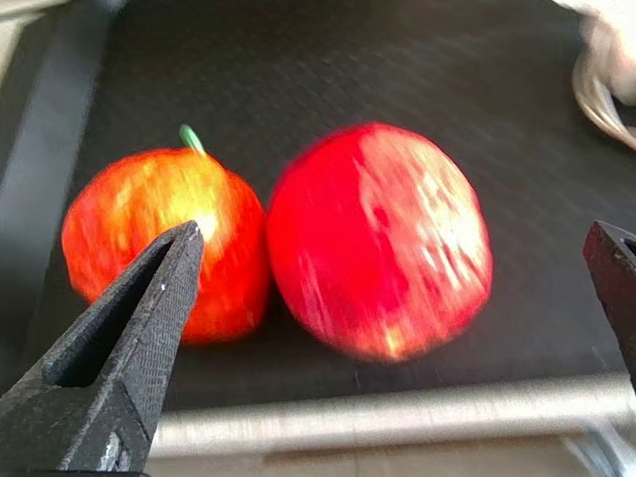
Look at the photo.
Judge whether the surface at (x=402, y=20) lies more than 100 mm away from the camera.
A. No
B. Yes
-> B.
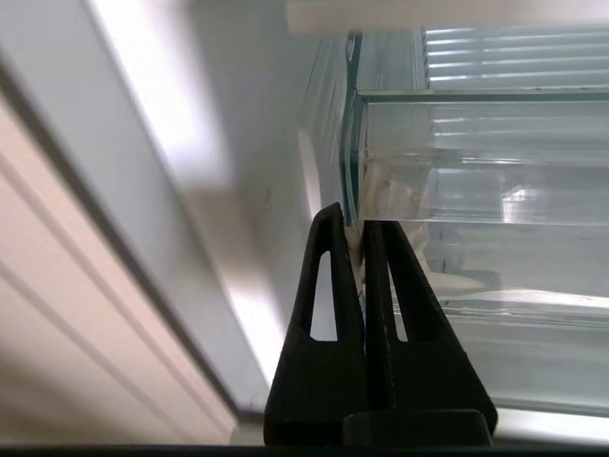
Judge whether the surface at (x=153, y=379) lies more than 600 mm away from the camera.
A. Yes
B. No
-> B.
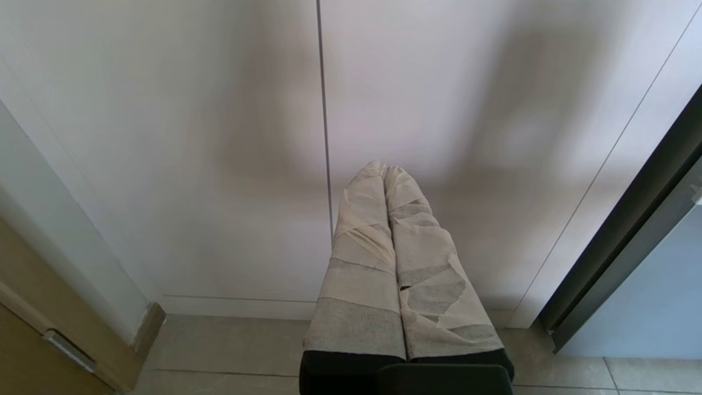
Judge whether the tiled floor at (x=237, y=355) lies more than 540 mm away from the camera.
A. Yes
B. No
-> A.
